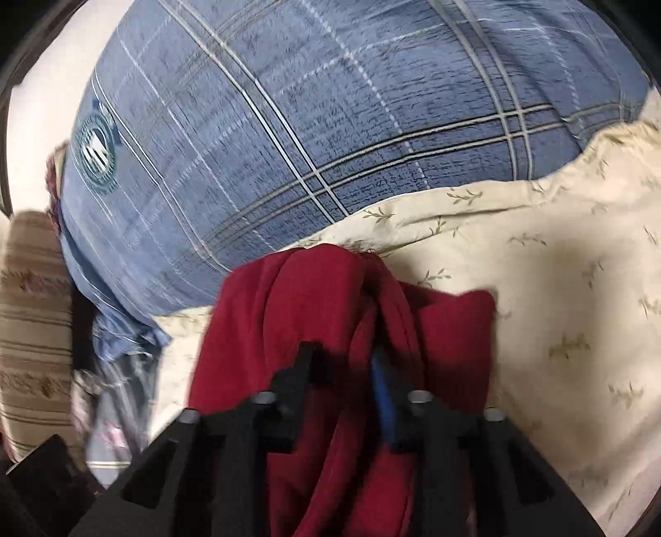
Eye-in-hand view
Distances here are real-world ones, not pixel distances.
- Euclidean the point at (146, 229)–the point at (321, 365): 0.369 m
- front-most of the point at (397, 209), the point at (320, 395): The point at (320, 395)
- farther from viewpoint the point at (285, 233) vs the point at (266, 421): The point at (285, 233)
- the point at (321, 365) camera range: 0.107 m
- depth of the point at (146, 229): 0.308 m
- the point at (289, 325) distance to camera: 0.123 m
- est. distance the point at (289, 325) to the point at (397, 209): 0.139 m
